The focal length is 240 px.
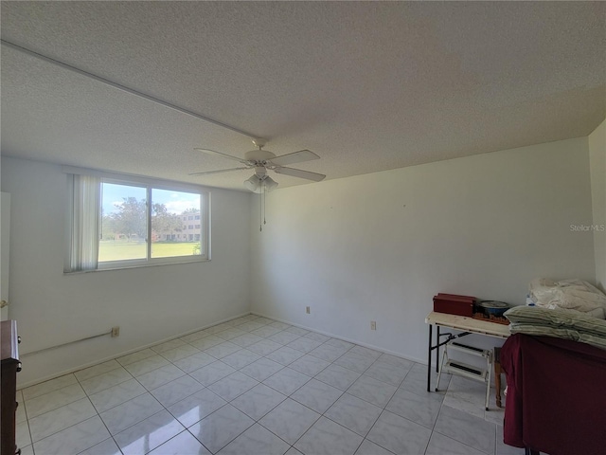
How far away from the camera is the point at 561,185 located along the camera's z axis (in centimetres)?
224

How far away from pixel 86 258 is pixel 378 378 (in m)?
3.71

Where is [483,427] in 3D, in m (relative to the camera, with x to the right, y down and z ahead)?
(1.45, 1.61, 1.96)

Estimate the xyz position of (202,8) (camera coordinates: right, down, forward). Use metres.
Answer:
(-0.37, -0.81, 0.90)

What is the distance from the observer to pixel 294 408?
7.28 feet

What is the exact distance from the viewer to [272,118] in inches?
68.9

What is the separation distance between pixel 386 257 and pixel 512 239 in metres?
1.30

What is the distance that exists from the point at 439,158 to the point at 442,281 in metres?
1.40

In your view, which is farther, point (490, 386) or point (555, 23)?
point (490, 386)

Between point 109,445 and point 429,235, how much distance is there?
11.5 ft

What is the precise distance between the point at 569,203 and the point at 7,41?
3.91 meters

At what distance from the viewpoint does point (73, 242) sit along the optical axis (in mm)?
2902

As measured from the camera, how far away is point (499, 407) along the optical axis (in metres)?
2.18

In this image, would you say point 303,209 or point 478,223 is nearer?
point 478,223

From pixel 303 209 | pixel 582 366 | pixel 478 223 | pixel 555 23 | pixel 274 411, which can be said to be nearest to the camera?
pixel 555 23

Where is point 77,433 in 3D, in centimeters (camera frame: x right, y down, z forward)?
(-179, 163, 193)

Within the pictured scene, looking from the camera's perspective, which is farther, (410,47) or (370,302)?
(370,302)

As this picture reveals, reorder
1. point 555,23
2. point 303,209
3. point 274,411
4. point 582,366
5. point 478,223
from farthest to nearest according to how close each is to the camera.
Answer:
point 303,209
point 478,223
point 274,411
point 582,366
point 555,23

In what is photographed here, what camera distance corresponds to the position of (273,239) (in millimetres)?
4543

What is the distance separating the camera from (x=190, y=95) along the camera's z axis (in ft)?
4.83

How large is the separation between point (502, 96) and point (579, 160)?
1.39 metres

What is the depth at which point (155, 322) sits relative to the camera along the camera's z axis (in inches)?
139

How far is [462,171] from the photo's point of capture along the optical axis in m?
2.72
